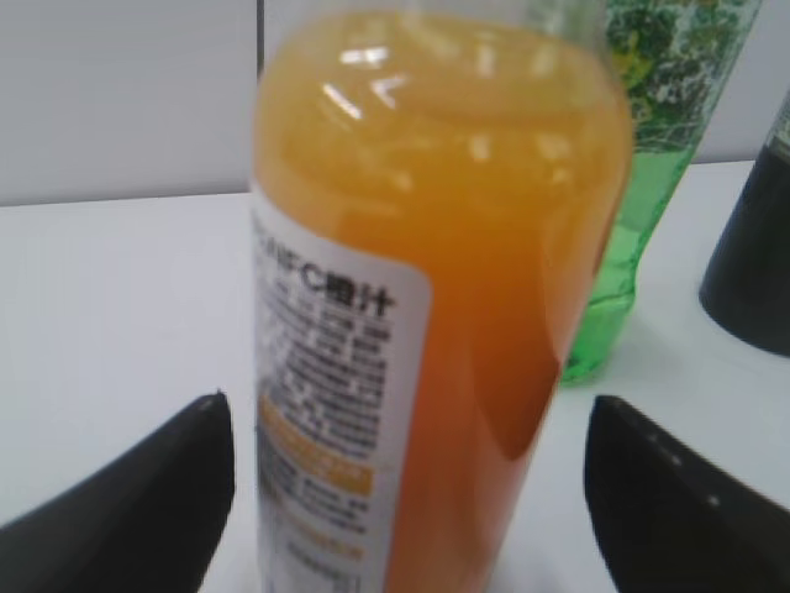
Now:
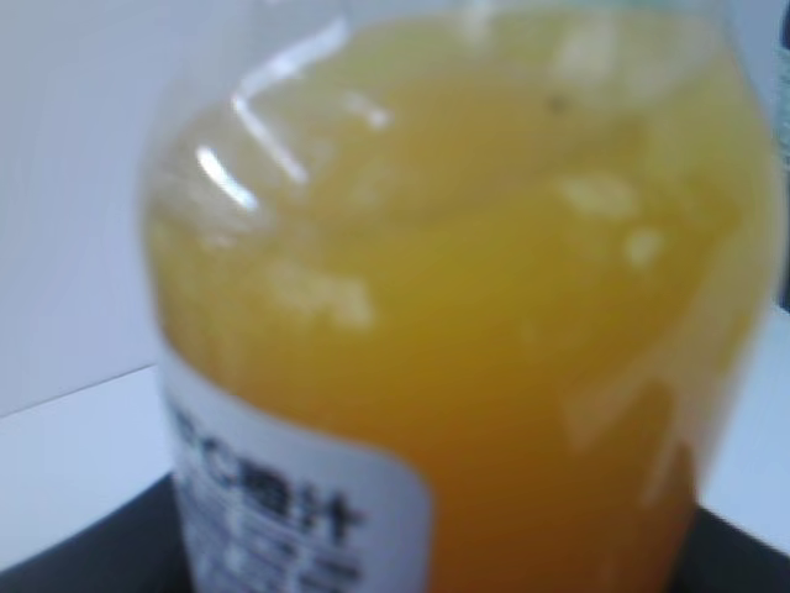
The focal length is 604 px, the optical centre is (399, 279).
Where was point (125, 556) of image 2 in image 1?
on the gripper
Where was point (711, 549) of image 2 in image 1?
on the gripper
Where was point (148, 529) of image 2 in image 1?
on the gripper
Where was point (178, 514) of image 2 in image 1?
on the gripper
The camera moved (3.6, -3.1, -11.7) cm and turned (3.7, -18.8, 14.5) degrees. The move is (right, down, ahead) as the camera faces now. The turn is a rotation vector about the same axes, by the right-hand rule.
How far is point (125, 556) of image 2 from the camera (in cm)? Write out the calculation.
Match in image 1: it moves with the camera, so can't triangulate
Depth ≈ 6.7 cm
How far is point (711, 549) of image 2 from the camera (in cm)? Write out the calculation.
Match in image 1: it moves with the camera, so can't triangulate
Depth ≈ 7.0 cm
